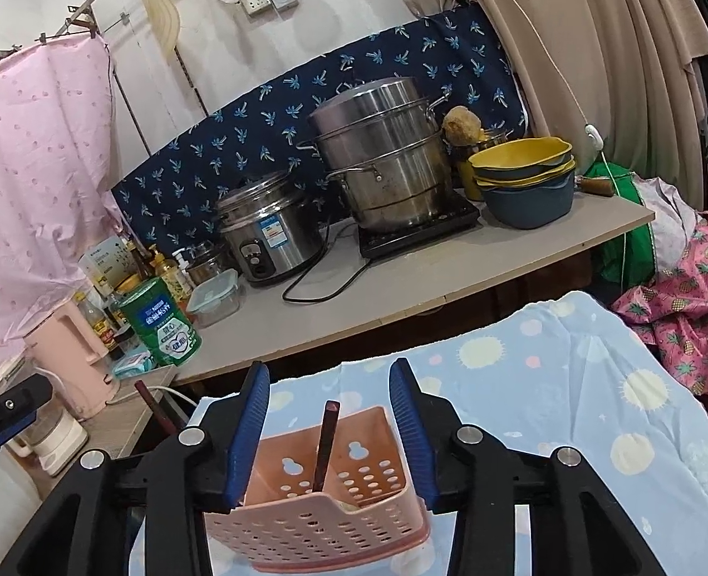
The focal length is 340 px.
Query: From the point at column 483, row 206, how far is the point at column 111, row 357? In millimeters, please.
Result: 1125 millimeters.
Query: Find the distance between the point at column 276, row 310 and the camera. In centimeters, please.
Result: 75.6 centimeters.
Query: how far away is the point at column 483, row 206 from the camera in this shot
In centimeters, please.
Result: 81.7 centimeters.
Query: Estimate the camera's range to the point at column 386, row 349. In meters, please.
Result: 0.645 meters.
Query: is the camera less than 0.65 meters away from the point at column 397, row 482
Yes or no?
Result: Yes.
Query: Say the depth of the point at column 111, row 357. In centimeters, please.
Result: 82.9 centimeters.
